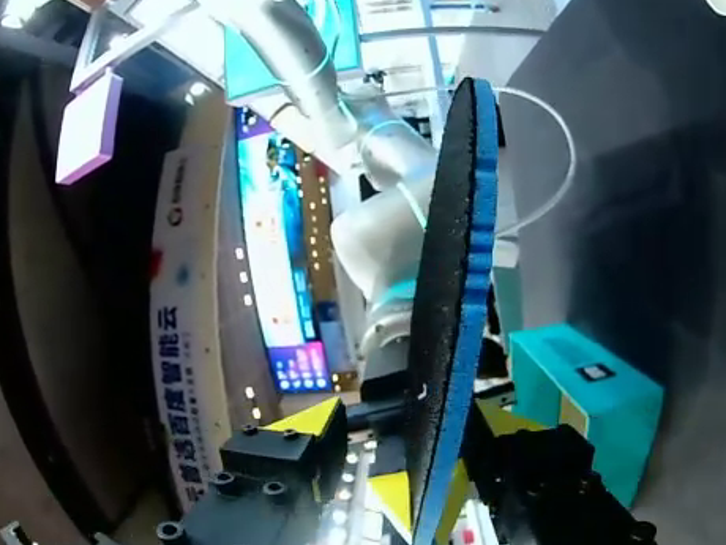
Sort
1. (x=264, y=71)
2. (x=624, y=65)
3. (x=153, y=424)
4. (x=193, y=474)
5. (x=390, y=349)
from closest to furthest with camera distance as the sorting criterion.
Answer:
(x=390, y=349) → (x=624, y=65) → (x=264, y=71) → (x=153, y=424) → (x=193, y=474)

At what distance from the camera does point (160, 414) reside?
482.9cm

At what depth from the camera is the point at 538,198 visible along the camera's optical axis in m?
0.730

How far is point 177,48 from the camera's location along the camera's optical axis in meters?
2.603

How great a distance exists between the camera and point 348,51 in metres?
1.240

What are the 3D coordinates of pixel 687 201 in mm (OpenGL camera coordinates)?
(376, 87, -246)

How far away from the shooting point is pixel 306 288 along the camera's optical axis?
6.426 m

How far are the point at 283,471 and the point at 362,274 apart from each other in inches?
11.59

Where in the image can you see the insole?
(452, 332)

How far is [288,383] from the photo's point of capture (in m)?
6.820

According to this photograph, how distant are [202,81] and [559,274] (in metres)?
4.843

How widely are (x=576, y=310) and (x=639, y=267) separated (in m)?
0.245

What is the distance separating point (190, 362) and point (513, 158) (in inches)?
219.54

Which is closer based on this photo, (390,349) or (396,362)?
(396,362)

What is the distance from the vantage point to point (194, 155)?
4.753 metres

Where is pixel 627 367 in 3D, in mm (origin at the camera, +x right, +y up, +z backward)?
(415, -154, -393)

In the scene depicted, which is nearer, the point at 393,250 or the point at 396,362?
the point at 396,362

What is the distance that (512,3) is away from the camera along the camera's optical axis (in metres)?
1.763
